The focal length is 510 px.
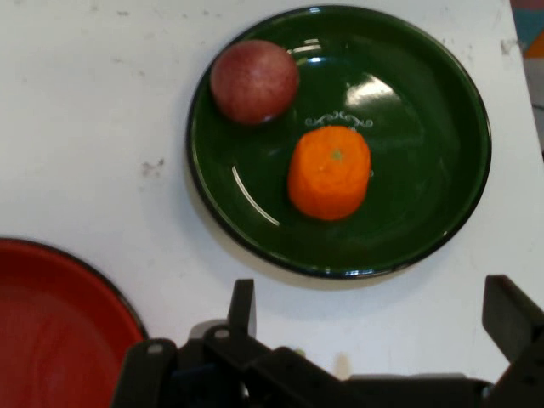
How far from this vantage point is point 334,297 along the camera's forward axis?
37.0 cm

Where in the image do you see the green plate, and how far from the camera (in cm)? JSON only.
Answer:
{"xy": [425, 85], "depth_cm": 42.3}

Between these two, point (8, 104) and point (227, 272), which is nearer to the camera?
point (227, 272)

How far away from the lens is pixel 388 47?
432mm

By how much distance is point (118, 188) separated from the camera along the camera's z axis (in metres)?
0.400

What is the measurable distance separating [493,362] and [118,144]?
32.1cm

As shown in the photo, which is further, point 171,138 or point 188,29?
point 188,29

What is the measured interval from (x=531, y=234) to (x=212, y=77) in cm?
26.6

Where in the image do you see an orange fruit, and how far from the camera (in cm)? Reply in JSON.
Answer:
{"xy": [331, 172], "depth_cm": 35.1}

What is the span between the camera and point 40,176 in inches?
15.86

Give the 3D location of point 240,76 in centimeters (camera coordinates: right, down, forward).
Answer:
(-2.3, -9.1, 36.9)

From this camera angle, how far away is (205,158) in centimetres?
38.4

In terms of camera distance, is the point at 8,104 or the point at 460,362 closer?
the point at 460,362

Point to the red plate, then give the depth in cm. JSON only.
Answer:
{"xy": [51, 332], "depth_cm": 35.5}

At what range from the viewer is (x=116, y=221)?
1.280 ft

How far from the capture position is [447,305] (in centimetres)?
36.8

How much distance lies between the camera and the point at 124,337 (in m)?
0.334

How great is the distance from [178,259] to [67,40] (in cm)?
22.3

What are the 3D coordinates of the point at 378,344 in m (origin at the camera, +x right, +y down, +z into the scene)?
(0.074, 0.098, 0.359)

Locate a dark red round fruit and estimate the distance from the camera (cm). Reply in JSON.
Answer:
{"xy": [253, 82], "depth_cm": 36.8}

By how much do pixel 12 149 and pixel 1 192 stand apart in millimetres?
37
